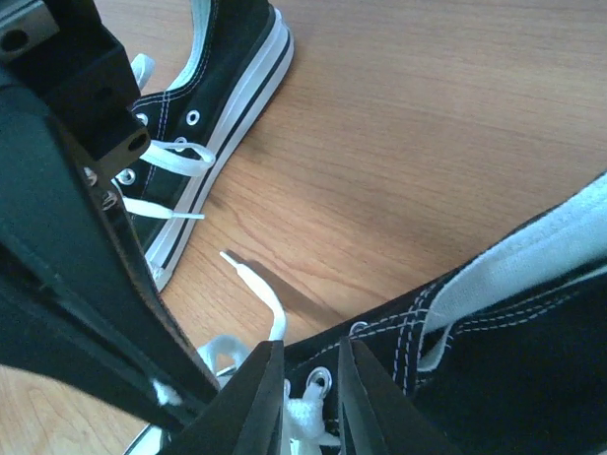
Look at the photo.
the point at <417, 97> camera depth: 19.1 cm
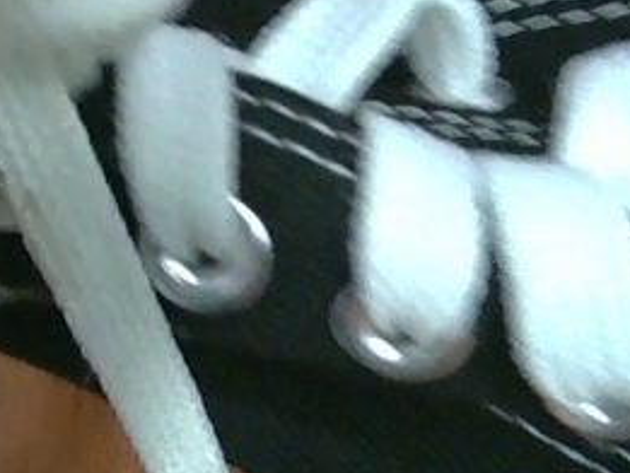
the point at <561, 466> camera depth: 8.2 cm
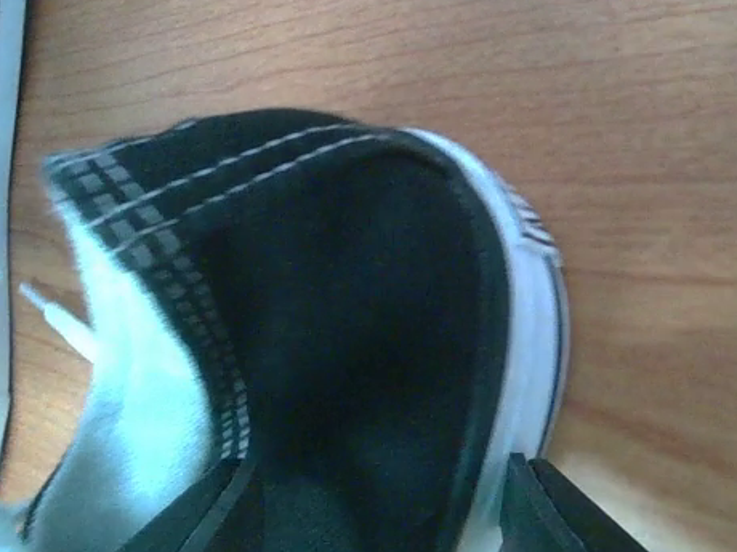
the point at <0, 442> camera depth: 21.5 cm
